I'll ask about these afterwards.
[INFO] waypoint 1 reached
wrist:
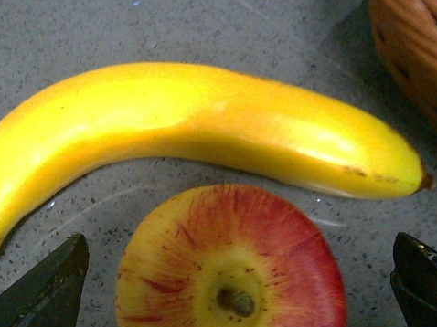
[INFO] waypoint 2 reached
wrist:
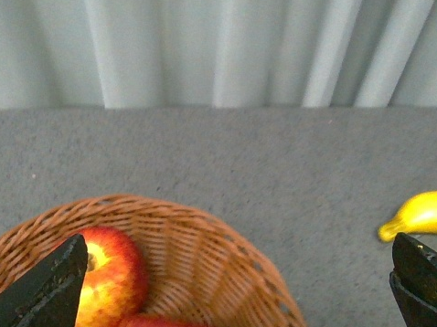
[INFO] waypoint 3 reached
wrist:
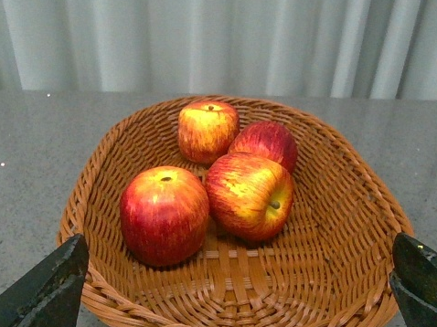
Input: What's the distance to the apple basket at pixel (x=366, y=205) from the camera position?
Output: around 27.9 centimeters
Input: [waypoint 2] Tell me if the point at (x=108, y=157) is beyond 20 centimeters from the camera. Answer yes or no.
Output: yes
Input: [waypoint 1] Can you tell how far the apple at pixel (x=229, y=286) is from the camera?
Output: around 9.0 centimeters
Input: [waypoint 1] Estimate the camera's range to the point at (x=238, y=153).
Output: around 14.2 centimeters
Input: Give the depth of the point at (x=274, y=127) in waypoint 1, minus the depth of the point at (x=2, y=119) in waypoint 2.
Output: -30.4 centimeters
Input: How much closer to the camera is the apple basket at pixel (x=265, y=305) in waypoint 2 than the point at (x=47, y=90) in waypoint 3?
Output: 42.7 centimeters
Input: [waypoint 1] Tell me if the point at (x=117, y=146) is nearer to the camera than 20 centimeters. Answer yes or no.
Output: yes
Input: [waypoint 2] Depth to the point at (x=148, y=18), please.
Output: around 40.6 centimeters
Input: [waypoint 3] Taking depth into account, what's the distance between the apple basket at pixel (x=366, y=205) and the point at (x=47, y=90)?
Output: around 59.3 centimeters
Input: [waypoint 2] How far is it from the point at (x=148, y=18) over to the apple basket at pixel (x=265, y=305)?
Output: around 32.7 centimeters
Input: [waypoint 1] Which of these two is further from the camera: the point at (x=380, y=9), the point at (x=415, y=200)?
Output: the point at (x=415, y=200)
